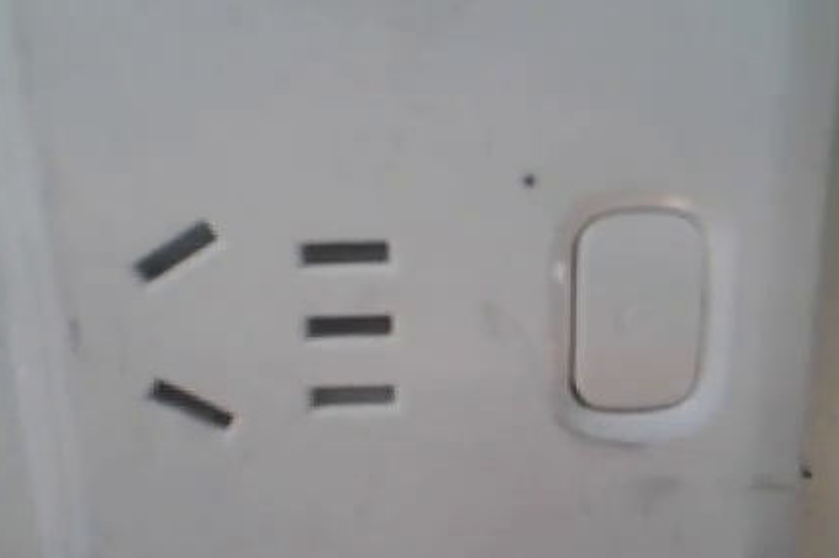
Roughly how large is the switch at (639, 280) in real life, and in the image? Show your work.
Actual size ≈ 1.5 cm
Edges: (634, 410), (642, 209)
Size in the image = √((642 - 634)² + (410 - 209)²) = 201 px
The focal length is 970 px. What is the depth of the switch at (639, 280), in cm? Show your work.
Distance from the camera = focal length × actual size / size in the image = 970 × 1.5 / 201 = 7.2 cm
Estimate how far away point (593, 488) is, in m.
0.078
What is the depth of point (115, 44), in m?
0.067
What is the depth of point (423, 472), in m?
0.077
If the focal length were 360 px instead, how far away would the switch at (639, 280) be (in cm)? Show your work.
Distance from the camera = focal length × actual size / size in the image = 360 × 1.5 / 201 = 2.7 cm
